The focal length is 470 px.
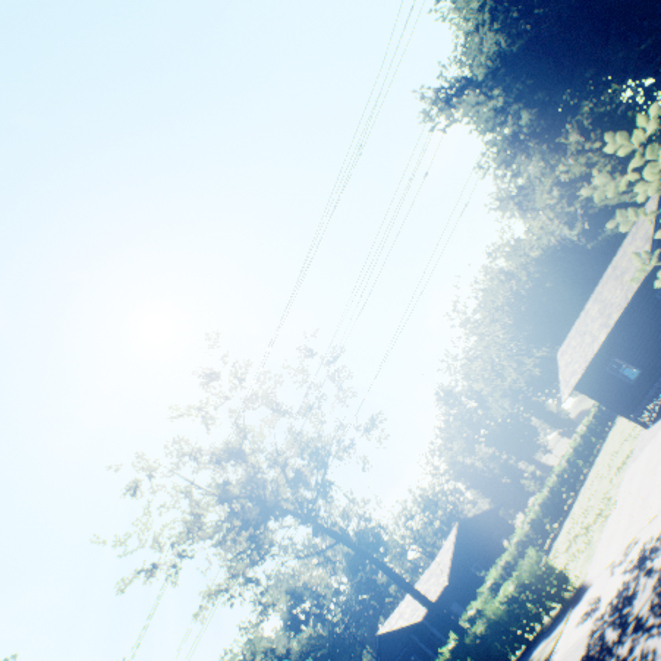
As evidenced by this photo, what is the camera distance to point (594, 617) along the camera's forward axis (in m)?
13.7

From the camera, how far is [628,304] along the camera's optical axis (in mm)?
24523

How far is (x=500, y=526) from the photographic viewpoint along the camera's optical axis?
1769 inches

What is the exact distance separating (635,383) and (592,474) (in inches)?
572

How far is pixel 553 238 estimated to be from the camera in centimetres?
5360

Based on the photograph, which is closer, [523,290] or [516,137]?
[516,137]

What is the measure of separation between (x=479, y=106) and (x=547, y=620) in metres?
41.3

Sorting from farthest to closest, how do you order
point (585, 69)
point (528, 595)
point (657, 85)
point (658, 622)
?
point (657, 85) → point (585, 69) → point (528, 595) → point (658, 622)

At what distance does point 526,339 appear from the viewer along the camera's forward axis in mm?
52556

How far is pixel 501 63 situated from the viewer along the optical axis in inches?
1710

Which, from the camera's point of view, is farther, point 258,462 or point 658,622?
point 258,462

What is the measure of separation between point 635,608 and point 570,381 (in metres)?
18.6

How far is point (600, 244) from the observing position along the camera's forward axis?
53140 millimetres

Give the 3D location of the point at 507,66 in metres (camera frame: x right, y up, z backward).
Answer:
(15.83, 23.41, -42.08)

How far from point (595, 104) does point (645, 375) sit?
96.2 ft

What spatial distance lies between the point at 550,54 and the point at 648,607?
4471 cm

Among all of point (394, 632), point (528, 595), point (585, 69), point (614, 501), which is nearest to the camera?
point (528, 595)

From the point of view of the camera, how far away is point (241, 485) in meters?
27.7

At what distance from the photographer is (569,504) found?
38.5 meters

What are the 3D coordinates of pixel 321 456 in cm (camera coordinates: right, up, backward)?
(-52, -782, -2870)

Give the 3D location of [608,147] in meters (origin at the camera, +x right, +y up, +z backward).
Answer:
(1.00, 0.65, -1.68)

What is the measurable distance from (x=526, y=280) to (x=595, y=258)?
7051mm

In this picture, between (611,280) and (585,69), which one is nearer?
(611,280)
